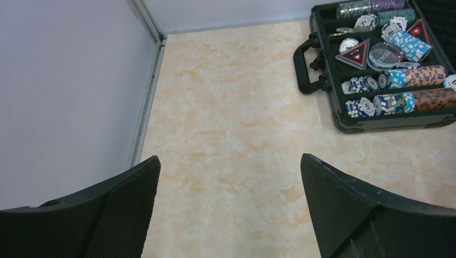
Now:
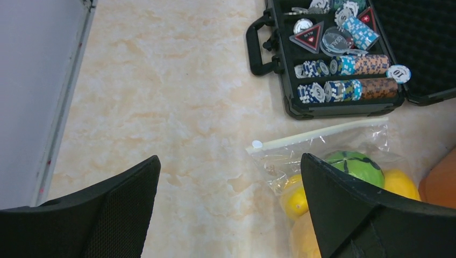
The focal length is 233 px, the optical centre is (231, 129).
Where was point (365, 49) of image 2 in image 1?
[417, 61]
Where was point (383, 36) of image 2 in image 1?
[438, 46]
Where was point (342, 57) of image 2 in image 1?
[391, 71]
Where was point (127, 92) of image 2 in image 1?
[191, 114]
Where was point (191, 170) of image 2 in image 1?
[247, 181]
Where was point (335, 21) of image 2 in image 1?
[382, 37]
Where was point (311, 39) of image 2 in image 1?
[357, 56]
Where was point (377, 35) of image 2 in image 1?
[430, 46]
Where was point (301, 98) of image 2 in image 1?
[350, 112]
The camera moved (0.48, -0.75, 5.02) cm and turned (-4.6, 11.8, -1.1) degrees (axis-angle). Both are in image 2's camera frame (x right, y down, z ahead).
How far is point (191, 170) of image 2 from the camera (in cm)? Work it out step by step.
In image 1: (247, 181)
Lens distortion: small
Corrected for the turn = (247, 181) rotated by (4.6, -11.8, 1.1) degrees = (198, 162)
Disparity in y = 162 - 170 = -8 px, too small to triangulate
Depth ≈ 41.1 cm
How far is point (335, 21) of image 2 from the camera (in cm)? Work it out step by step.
In image 1: (382, 37)
Lens distortion: small
Corrected for the turn = (382, 37) rotated by (4.6, -11.8, 1.1) degrees = (326, 28)
Disparity in x = 326 - 335 = -9 px, too small to triangulate
Depth ≈ 46.8 cm
